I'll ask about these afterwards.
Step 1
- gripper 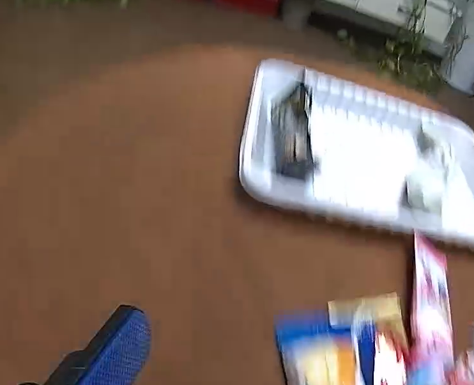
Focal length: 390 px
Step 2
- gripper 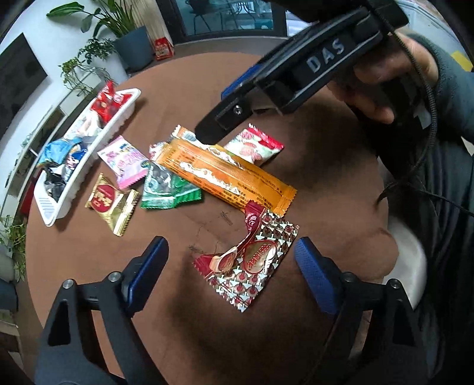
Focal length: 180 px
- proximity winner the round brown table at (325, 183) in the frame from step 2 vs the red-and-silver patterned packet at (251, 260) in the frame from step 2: red-and-silver patterned packet
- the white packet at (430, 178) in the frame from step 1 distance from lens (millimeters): 396
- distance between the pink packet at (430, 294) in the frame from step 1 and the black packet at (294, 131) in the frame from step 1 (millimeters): 197
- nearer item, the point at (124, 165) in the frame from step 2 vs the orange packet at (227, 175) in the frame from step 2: orange packet at (227, 175) in the frame from step 2
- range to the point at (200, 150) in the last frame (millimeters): 155
